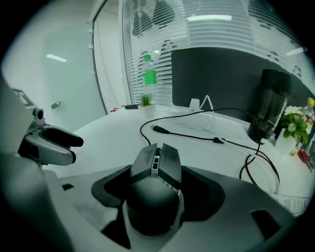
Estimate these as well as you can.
From where this photo was taken, how far away is the computer mouse at (156,172)?
A: 3 inches B: 2 inches
A
From where this photo was taken, how far away is the surface at (147,171)?
A: 1 inch B: 3 inches C: 6 inches D: 2 inches
B
From where this photo was taken, how far away is the monitor at (216,73)?
A: 9 inches B: 5 inches C: 3 inches D: 7 inches
D
From where this photo was taken, how far away is the surface at (109,165)?
A: 3 inches B: 2 inches C: 1 inch D: 4 inches
D
